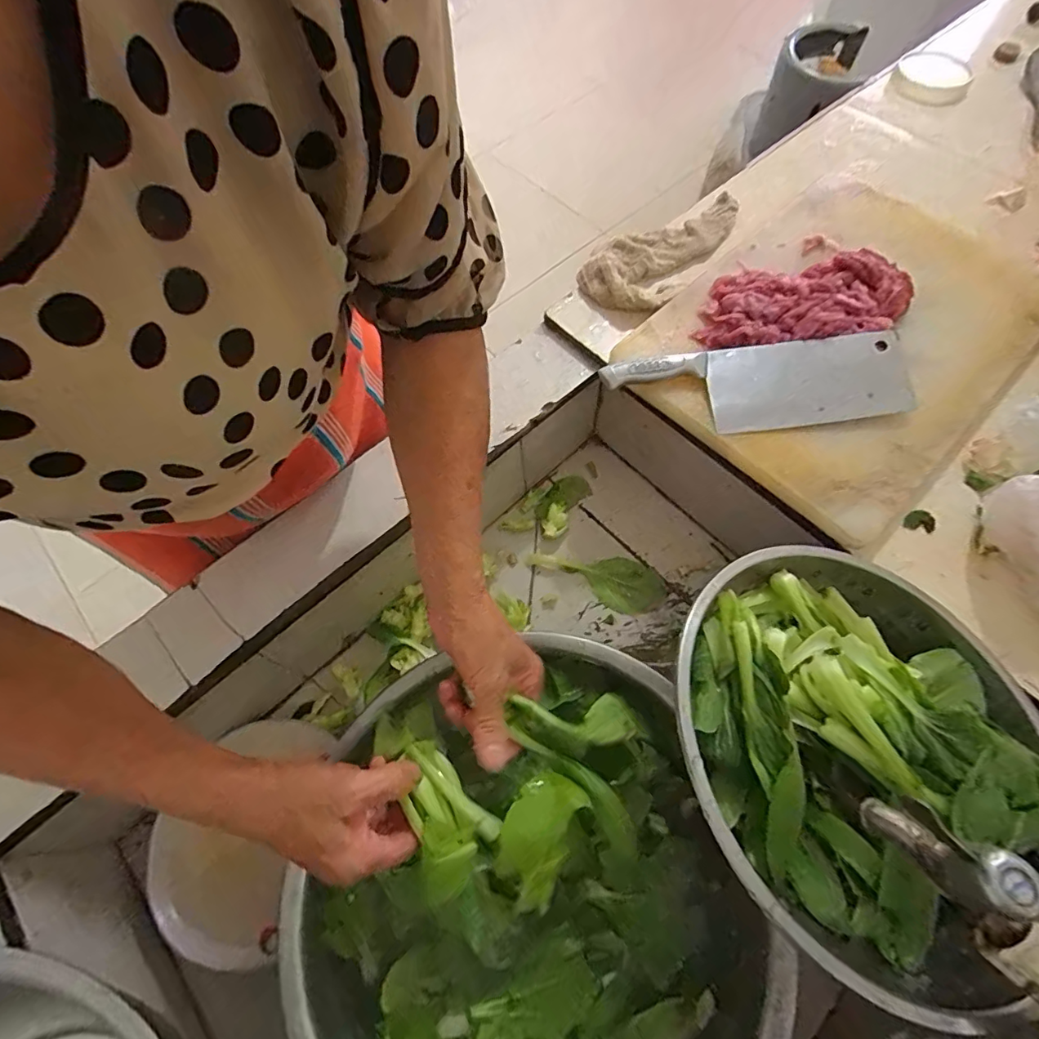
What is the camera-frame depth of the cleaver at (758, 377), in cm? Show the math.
Opposite edges: (606, 387), (903, 355)
Physical size across the line of sight ≈ 29.5 cm
Size in pixels = √((903 − 606)² + (387 − 355)²) = 299 px
Focal length ≈ 500 px
Depth = focal length × physical size / size in pixels = 500 × 29.5 / 299 = 49.3 cm
